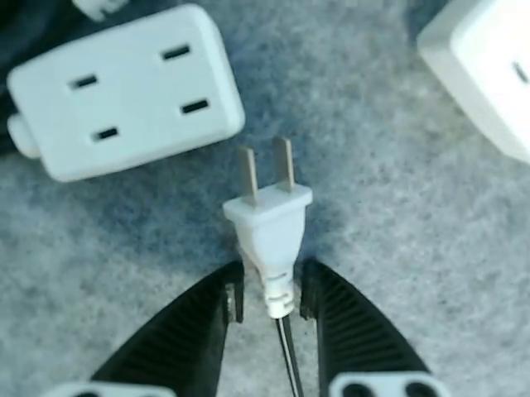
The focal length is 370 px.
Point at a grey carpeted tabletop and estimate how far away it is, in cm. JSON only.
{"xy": [397, 207], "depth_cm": 12.9}
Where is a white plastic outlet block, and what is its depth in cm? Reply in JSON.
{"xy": [124, 91], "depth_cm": 9.1}
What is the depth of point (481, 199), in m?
0.13
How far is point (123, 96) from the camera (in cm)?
9.1
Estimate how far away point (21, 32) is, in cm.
10.0
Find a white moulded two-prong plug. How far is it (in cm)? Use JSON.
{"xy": [270, 219], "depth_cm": 10.4}
